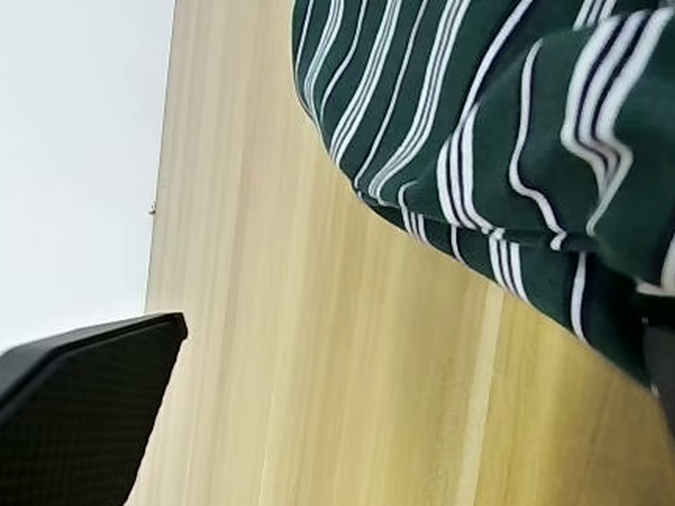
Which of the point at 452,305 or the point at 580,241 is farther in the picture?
the point at 452,305

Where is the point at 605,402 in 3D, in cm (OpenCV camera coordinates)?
(6.3, 3.5, 10.3)

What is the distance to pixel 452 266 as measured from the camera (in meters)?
0.158

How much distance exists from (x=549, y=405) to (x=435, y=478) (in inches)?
2.25

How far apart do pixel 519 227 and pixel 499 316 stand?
3.3cm

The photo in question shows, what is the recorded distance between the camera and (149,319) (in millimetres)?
92

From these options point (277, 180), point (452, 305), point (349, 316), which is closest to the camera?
point (452, 305)

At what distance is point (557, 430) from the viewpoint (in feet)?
0.373

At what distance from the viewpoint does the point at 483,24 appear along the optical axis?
0.463 feet

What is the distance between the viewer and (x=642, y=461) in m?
0.093

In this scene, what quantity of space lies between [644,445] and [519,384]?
0.037 meters

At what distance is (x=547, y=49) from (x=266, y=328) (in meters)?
0.243

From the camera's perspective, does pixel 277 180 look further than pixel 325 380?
Yes

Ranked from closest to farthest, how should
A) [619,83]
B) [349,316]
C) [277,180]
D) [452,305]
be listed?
[619,83]
[452,305]
[349,316]
[277,180]

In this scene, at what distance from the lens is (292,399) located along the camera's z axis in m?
0.263

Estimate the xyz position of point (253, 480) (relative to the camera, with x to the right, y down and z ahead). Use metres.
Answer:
(-0.053, 0.145, 0.302)

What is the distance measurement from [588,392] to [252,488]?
0.841 ft

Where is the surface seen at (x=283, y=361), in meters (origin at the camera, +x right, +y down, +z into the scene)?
(-0.031, 0.064, 0.279)

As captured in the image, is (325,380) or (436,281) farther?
(325,380)

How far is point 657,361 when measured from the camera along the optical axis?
73mm

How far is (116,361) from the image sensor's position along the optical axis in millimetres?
79

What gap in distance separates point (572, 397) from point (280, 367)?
0.649 ft

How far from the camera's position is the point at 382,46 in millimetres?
193
